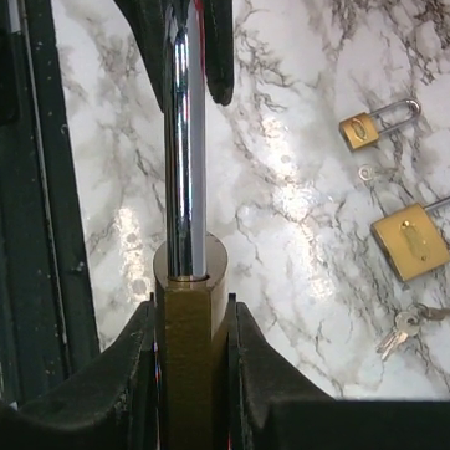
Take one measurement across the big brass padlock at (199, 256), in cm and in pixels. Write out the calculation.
Physical size ≈ 1.5 cm
Edges: (155, 256), (226, 256)
Apparent size = 226 - 155 = 71 px
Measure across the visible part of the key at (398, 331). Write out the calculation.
Physical size ≈ 4.6 cm
Edges: (377, 350), (418, 314)
Apparent size = sqrt((418 - 377)^2 + (350 - 314)^2) = 55 px
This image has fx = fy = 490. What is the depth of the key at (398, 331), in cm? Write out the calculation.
Depth = focal length * physical size / apparent size = 490 * 4.6 / 55 = 41.0 cm
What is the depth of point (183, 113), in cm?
9.3
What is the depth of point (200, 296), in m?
0.090
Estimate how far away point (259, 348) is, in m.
0.105
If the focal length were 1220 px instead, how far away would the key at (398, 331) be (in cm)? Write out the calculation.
Depth = focal length * physical size / apparent size = 1220 * 4.6 / 55 = 102.0 cm
